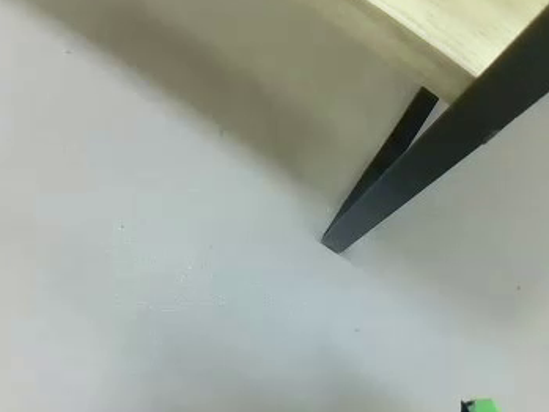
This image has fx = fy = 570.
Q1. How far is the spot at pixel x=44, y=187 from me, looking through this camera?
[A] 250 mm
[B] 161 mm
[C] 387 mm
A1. A

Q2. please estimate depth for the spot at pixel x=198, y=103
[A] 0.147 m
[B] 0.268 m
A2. B

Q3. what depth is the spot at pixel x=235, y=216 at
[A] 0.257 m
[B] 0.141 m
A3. A

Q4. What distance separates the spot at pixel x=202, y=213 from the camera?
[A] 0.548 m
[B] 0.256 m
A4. B

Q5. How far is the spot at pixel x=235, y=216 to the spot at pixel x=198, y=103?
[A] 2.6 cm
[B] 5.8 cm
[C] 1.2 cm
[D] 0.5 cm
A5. B

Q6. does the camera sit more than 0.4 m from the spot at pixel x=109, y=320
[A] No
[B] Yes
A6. A

